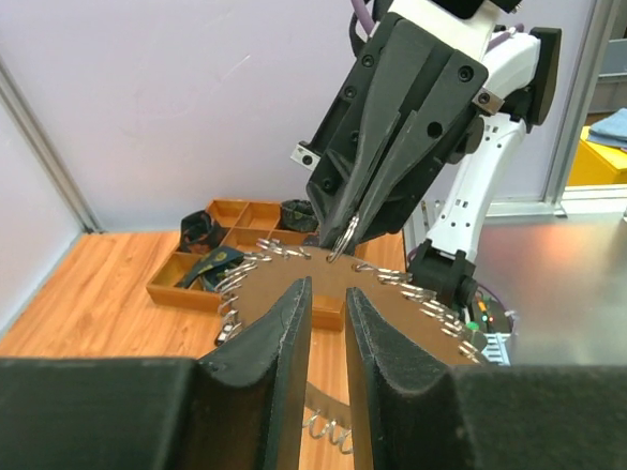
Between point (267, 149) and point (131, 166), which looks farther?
point (131, 166)

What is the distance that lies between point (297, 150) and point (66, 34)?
0.702 meters

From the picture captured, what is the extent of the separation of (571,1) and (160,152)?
0.765 metres

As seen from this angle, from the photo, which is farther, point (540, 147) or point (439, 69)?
point (540, 147)

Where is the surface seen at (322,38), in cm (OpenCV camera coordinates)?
(1.4, -32.5, 69.0)

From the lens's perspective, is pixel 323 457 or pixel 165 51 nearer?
pixel 323 457

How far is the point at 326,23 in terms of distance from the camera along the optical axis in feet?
2.215

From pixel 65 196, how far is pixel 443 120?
95.5cm

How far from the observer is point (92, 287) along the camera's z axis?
812 millimetres

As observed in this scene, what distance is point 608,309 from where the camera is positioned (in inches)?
24.22

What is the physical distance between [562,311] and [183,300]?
610 millimetres

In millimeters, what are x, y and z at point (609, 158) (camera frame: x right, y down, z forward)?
(792, -204, 1086)

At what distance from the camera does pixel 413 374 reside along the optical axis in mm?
71

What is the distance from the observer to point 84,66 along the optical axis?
2.505 ft

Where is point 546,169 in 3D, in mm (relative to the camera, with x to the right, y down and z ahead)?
(451, -127, 793)

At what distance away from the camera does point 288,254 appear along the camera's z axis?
174 millimetres

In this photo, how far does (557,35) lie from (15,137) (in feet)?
3.036

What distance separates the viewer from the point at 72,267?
868 mm

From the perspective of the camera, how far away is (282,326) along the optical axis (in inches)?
3.90

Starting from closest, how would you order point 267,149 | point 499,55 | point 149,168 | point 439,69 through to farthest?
point 439,69 < point 499,55 < point 267,149 < point 149,168

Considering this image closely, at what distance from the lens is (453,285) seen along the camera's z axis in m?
0.525

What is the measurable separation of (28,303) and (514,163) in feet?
3.177

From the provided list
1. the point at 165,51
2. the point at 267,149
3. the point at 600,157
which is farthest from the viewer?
the point at 600,157
